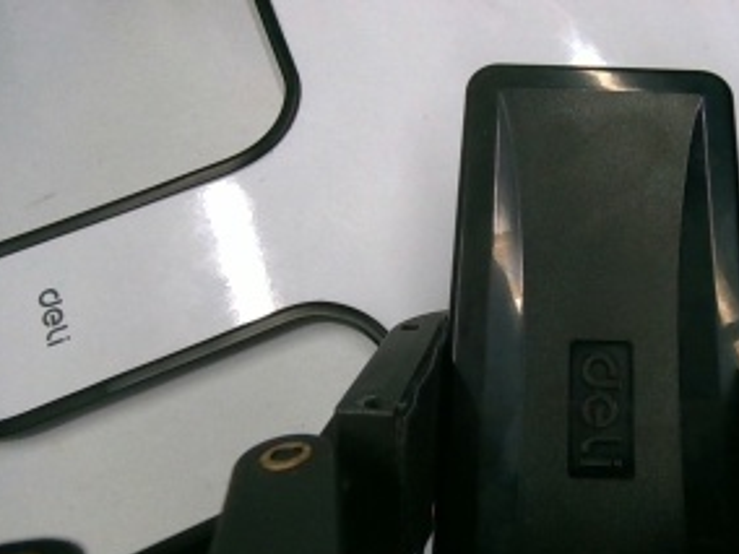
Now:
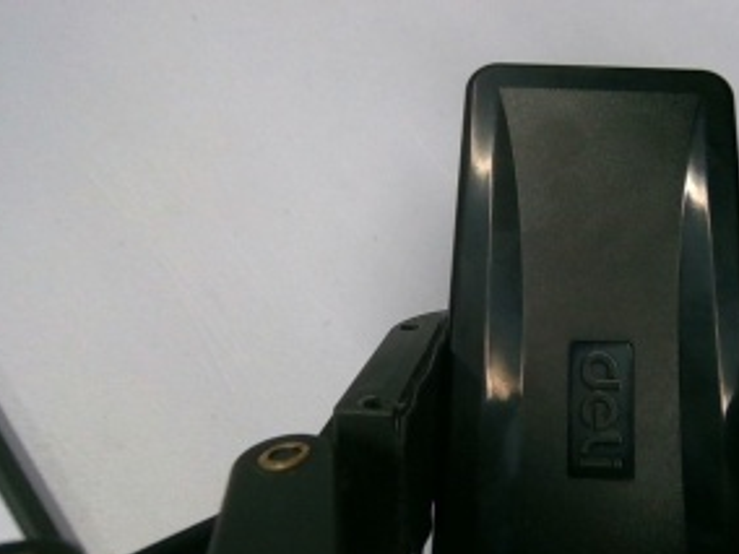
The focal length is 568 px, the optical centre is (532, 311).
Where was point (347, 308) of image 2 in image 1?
out of view
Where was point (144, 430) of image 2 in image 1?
out of view
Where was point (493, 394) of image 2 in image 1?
moved
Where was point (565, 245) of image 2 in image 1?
moved
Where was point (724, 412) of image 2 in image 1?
moved
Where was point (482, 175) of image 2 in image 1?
moved
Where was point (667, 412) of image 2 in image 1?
moved
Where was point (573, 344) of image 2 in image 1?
moved
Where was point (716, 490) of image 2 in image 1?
on the gripper
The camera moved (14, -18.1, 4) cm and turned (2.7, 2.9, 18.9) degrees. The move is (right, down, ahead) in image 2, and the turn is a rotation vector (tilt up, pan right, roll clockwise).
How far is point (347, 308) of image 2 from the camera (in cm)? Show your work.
Same point in image 1: out of view, so can't triangulate
Depth by eye ≈ 14.5 cm
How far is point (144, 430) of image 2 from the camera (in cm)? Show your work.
Same point in image 1: out of view, so can't triangulate
Depth by eye ≈ 13.6 cm
